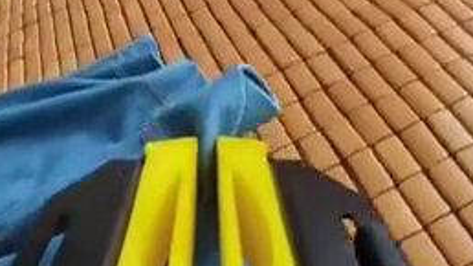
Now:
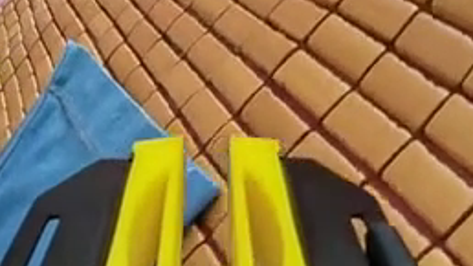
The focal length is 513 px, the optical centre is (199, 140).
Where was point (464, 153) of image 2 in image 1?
[310, 157]
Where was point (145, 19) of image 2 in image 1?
[170, 26]
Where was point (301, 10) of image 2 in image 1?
[263, 63]
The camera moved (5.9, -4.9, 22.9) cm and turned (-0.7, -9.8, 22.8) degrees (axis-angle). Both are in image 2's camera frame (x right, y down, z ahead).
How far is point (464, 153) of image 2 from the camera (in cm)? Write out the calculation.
Match in image 1: (310, 157)
Lens distortion: too large to triangulate
Estimated depth ≈ 19.4 cm
